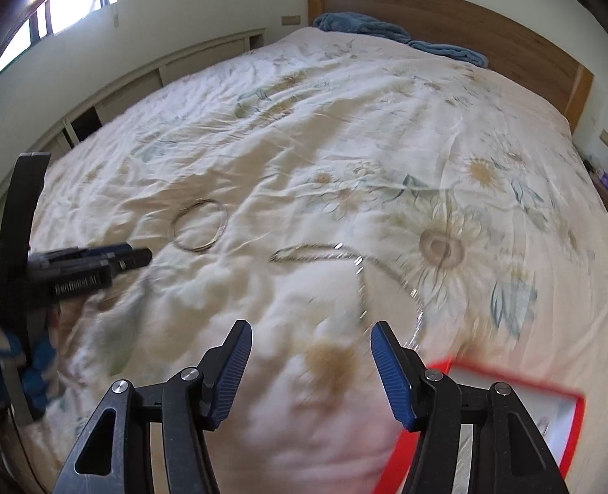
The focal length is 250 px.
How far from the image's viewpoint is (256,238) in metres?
0.250

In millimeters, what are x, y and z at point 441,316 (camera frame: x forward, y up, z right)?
(187, -59, 119)

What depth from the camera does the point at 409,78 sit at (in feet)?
1.931

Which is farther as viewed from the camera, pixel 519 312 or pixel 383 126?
pixel 383 126

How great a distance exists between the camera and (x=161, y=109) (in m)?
0.543

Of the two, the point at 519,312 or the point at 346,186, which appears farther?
the point at 346,186

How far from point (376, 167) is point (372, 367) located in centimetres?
23.4

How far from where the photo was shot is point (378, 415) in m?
0.149

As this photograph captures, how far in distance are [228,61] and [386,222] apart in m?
1.128

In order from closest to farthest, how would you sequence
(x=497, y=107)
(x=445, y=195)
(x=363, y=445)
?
(x=363, y=445)
(x=445, y=195)
(x=497, y=107)

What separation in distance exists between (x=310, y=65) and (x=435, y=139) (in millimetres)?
522

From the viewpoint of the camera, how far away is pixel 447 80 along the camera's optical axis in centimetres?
61.9

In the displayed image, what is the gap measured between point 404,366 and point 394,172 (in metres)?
0.269

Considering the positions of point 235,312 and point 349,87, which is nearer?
point 235,312

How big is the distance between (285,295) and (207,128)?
34.4cm

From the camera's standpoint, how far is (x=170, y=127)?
44.1cm

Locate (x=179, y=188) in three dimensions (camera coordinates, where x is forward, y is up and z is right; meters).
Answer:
(0.277, 0.075, -0.154)

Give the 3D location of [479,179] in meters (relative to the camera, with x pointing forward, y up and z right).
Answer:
(0.297, 0.106, 0.262)

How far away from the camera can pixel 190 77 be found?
768 millimetres

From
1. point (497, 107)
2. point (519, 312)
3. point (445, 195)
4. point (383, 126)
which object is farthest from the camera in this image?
point (497, 107)

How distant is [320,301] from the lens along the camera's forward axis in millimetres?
203

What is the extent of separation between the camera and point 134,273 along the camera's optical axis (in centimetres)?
23.4
